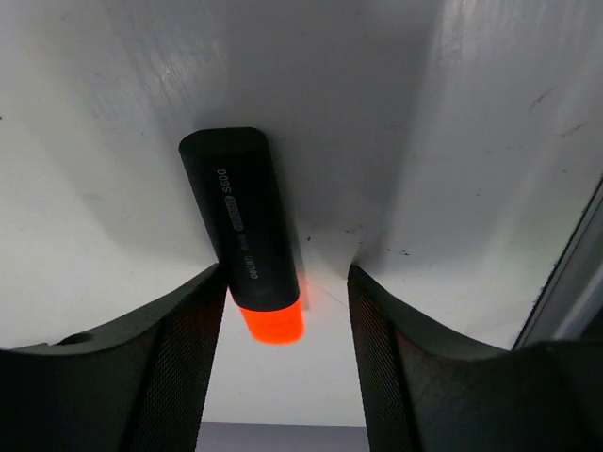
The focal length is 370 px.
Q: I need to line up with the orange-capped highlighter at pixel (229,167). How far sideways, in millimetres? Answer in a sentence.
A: The left/right displacement of the orange-capped highlighter at pixel (229,167) relative to the tool tip is 13 mm to the left.
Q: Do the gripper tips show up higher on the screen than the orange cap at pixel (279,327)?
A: Yes.
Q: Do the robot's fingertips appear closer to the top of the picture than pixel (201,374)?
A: Yes.
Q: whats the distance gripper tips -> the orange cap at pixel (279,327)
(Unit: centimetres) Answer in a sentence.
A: The orange cap at pixel (279,327) lies roughly 2.7 cm from the fingertips.
